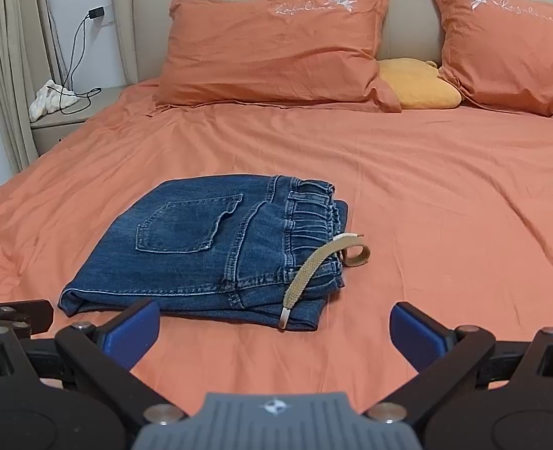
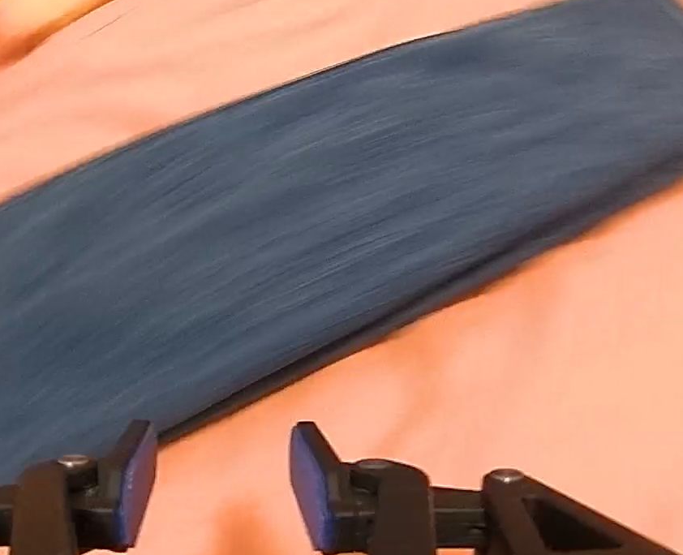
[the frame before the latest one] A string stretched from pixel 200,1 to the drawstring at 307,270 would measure 102.0 cm.
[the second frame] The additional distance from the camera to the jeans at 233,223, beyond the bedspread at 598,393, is 9.2 cm.
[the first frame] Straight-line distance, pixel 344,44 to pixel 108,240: 68.8 cm.
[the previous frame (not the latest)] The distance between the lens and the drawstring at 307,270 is 35.4 cm.
